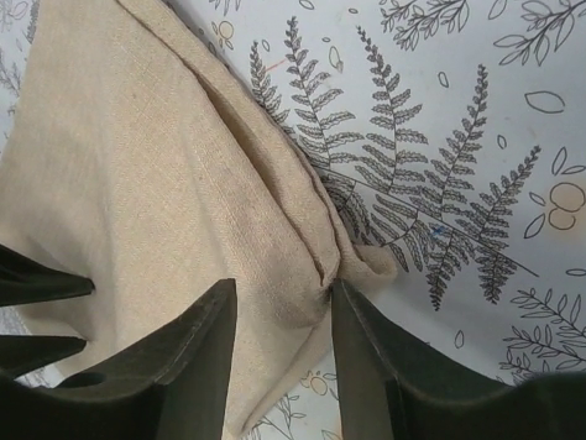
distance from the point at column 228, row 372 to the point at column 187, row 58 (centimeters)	13
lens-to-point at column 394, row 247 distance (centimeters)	17
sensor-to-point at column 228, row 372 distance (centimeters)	13
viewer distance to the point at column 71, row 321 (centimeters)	32
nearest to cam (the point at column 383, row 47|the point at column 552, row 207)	point at column 552, row 207
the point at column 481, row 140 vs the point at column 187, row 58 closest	point at column 481, row 140
